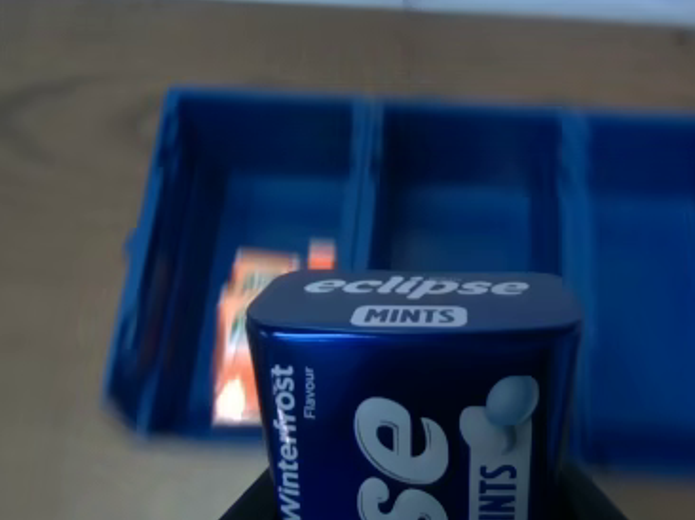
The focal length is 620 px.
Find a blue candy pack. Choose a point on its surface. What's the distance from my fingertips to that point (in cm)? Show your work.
Where the fingertips would meet: at (439, 463), depth: about 9.9 cm
Blue candy pack: at (416, 363), depth: about 6.1 cm
Forward = object depth - fingertip depth = 6.1 - 9.9 = -3.8 cm
Right of the fingertips: about -0.2 cm
Down from the fingertips: about -2.1 cm
Distance = sqrt(forward^2 + right^2 + down^2) = sqrt((-3.8)^2 + (-0.2)^2 + (-2.1)^2) = 4.3 cm
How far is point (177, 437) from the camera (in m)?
0.295
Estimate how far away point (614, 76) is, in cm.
40.6
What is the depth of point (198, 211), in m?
0.319
